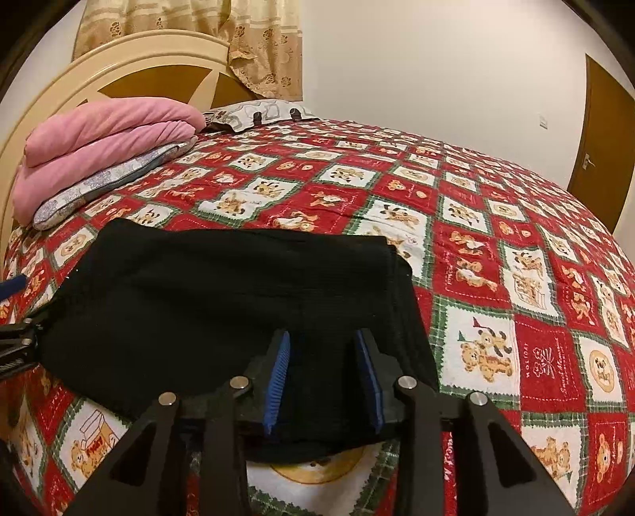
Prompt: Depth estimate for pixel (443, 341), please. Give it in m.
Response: 0.152

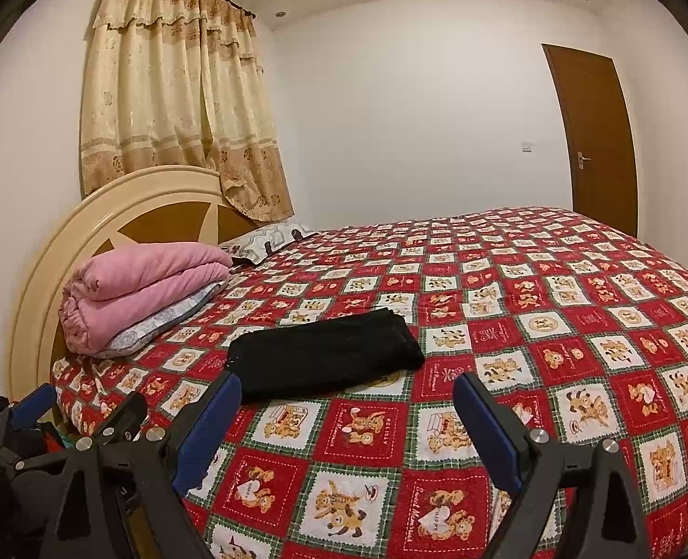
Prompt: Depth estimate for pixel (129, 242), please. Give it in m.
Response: 0.908

